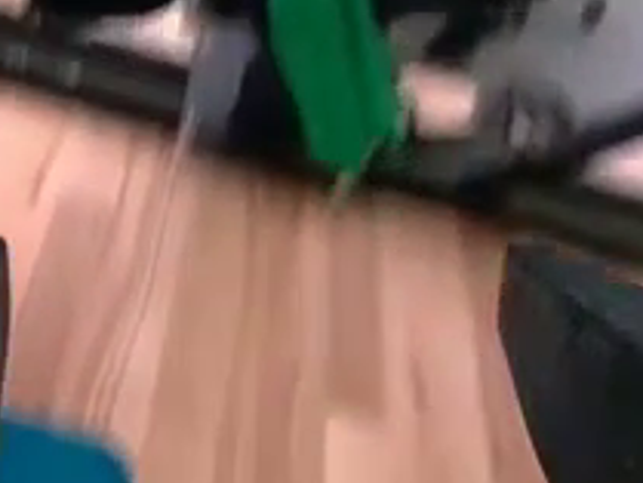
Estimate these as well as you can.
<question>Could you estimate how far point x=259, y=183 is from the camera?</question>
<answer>About 0.655 meters from the camera.</answer>
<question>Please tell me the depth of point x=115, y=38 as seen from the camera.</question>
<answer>The camera is 0.695 meters from point x=115, y=38.</answer>
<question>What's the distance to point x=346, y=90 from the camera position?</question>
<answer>0.165 meters from the camera.</answer>
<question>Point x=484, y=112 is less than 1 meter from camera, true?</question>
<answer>Yes.</answer>
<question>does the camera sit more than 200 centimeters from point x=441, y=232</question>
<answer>No.</answer>
